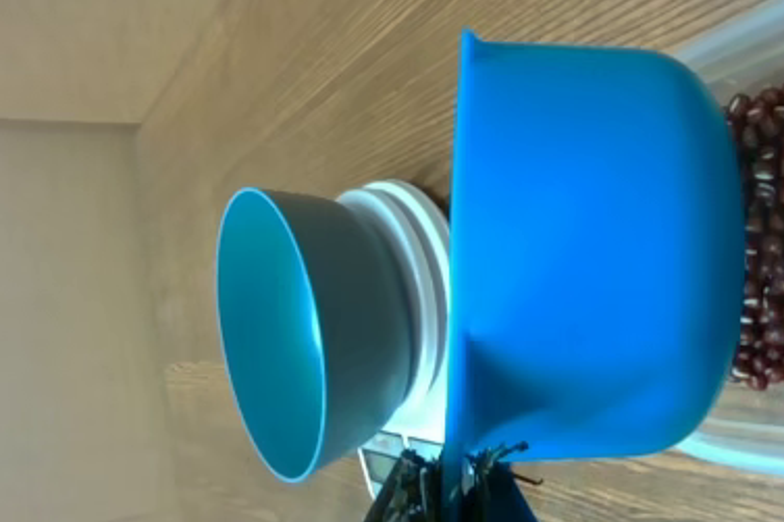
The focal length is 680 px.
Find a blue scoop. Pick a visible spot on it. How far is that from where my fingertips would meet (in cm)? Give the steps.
Where the fingertips would meet: pixel (467, 494), depth: about 9.5 cm
Blue scoop: pixel (595, 186), depth: about 9.6 cm
Ahead = object depth - fingertip depth = 9.6 - 9.5 = 0.1 cm
Right of the fingertips: about 1.8 cm
Down from the fingertips: about -4.3 cm
Distance = sqrt(ahead^2 + right^2 + down^2) = sqrt(0.1^2 + 1.8^2 + (-4.3)^2) = 4.7 cm
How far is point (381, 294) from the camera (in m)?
0.348
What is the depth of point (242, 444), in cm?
76.7
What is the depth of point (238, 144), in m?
0.686
